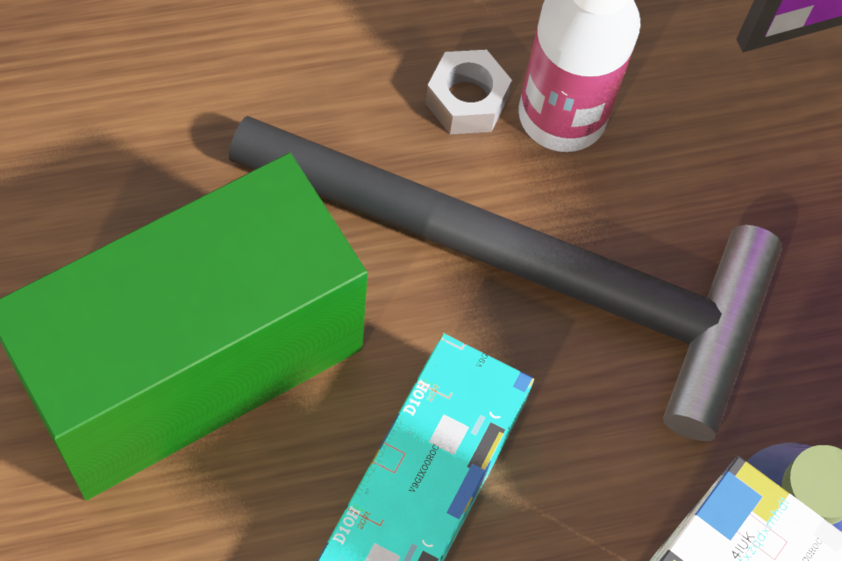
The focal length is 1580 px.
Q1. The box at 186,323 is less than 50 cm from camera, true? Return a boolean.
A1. False

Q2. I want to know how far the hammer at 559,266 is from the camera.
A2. Around 79 cm.

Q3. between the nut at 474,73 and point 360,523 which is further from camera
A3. the nut at 474,73

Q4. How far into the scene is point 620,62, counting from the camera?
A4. Around 77 cm.

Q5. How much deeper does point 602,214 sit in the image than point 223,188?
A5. Close to 12 cm.

